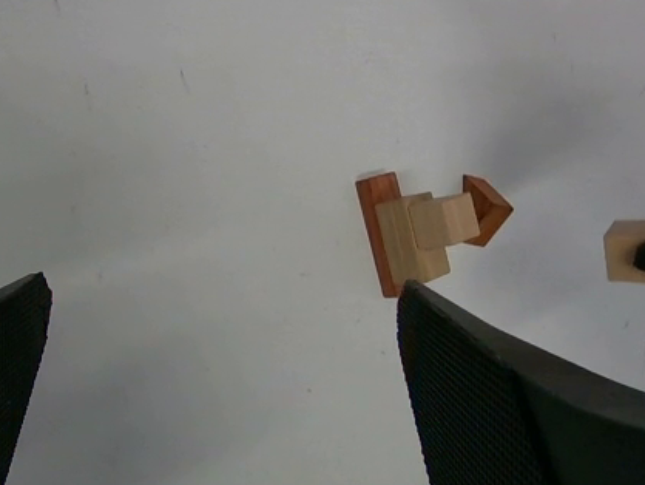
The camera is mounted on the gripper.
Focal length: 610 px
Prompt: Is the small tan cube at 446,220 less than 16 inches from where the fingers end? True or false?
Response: True

